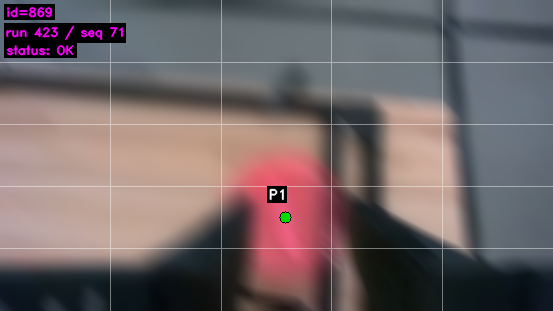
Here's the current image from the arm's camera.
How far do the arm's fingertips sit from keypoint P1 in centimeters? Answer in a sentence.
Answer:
The gap from the gripper tips to keypoint P1 is around 27.5 cm.
